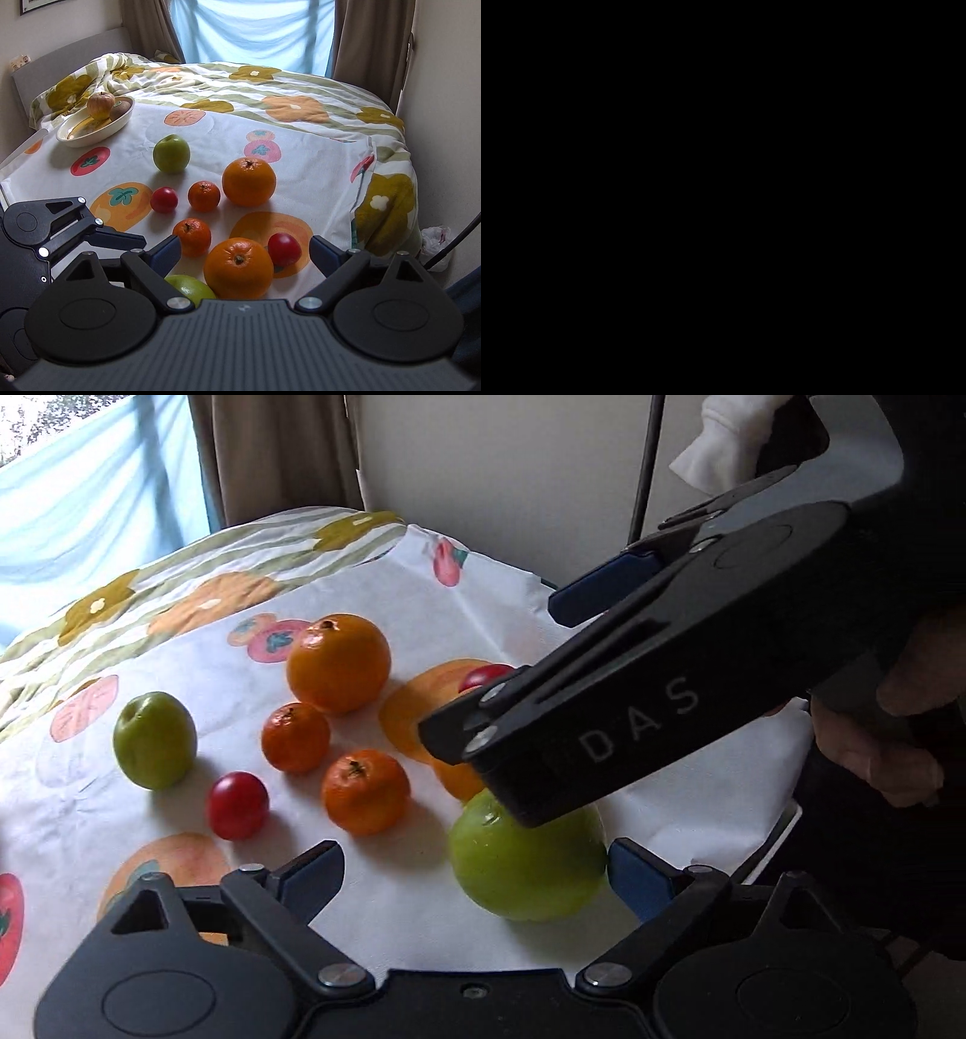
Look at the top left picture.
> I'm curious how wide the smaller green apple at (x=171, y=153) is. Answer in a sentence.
The physical width of the smaller green apple at (x=171, y=153) comes out to 5.3 cm.
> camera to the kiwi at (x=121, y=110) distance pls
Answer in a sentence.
The estimated depth of the kiwi at (x=121, y=110) from the camera is 39.8 cm.
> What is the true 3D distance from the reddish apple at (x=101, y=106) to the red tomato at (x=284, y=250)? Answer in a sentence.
Going straight from the reddish apple at (x=101, y=106) to the red tomato at (x=284, y=250) covers 46.8 cm.
